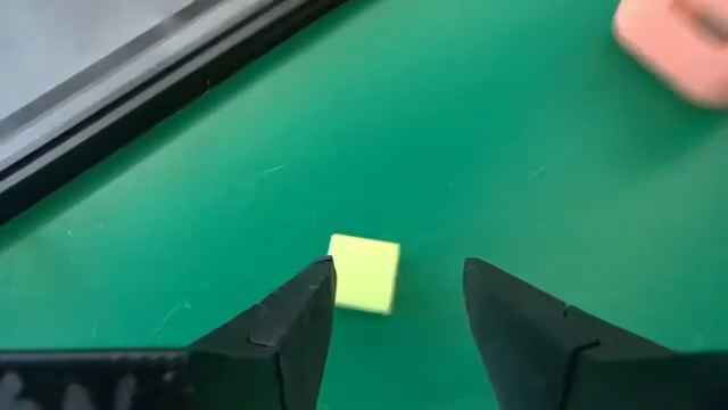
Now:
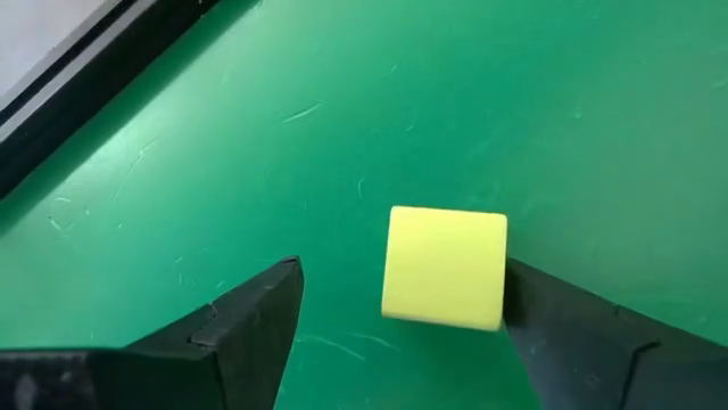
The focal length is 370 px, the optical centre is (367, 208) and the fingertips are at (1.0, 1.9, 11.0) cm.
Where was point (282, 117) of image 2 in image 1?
[259, 170]
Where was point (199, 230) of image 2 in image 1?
[191, 246]
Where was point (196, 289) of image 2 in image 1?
[185, 288]
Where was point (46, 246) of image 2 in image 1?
[60, 251]
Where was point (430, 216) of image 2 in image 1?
[355, 241]
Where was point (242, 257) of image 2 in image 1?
[223, 267]
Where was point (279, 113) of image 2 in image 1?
[257, 167]
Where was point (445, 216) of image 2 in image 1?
[364, 242]
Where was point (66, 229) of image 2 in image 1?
[79, 238]
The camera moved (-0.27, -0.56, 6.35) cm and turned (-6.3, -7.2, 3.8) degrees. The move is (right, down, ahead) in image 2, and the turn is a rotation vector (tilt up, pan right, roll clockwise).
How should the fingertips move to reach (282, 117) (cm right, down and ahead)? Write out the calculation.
Match in image 1: (259, 170)
Lens distortion: small
Without the rotation = (259, 170) rotated by (6.3, 7.2, -3.8) degrees = (303, 136)
Parallax in x = 303 − 282 = 21 px
Pixels from centre = 303 − 367 = -64 px
Depth = (focal length × move right − pixels from centre × move ahead) ÷ parallax = (370 × (-0.27) − (-64) × 6.35) ÷ 21 = (-99.9 − (-406.4)) ÷ 21 = 306.5 ÷ 21 = 14.6 cm
Right of the camera = (x − centre x) × depth ÷ focal length = (282 − 367) × 14.6 ÷ 370 = -3.4 cm
Down from the camera = (y − centre y) × depth ÷ focal length = (117 − 208) × 14.6 ÷ 370 = -3.6 cm
From the fingertips = (right, down, depth) − fingertips = (-3.4, -3.6, 14.6) − (1.0, 1.9, 11.0) = (-4.4, -5.5, 3.6) cm
If I closed now, would that point be between the fingertips? no
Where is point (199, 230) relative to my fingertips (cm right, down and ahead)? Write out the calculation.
Match in image 1: (191, 246)
Lens distortion: small
Without the rotation = (191, 246) rotated by (6.3, 7.2, -3.8) degrees = (247, 214)
Parallax in x = 247 − 199 = 48 px
Pixels from centre = 247 − 367 = -120 px
Depth = (focal length × move right − pixels from centre × move ahead) ÷ parallax = (370 × (-0.27) − (-120) × 6.35) ÷ 48 = (-99.9 − (-762)) ÷ 48 = 662.1 ÷ 48 = 13.8 cm
Right of the camera = (x − centre x) × depth ÷ focal length = (199 − 367) × 13.8 ÷ 370 = -6.3 cm
Down from the camera = (y − centre y) × depth ÷ focal length = (230 − 208) × 13.8 ÷ 370 = 0.8 cm
From the fingertips = (right, down, depth) − fingertips = (-6.3, 0.8, 13.8) − (1.0, 1.9, 11.0) = (-7.3, -1.1, 2.8) cm
If I closed now, would that point be between the fingertips? no
